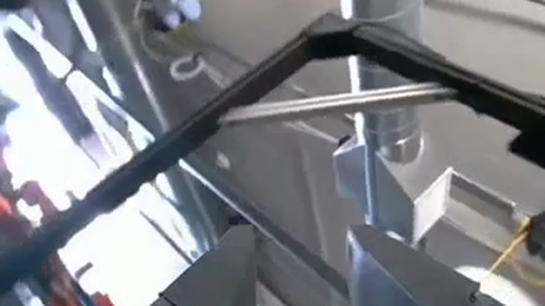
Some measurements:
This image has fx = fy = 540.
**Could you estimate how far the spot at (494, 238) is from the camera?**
7.9ft

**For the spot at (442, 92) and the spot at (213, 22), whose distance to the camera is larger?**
the spot at (213, 22)

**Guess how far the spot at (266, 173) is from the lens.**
12.1ft

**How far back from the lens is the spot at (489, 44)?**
6.2ft

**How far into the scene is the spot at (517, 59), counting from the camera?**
6.0ft

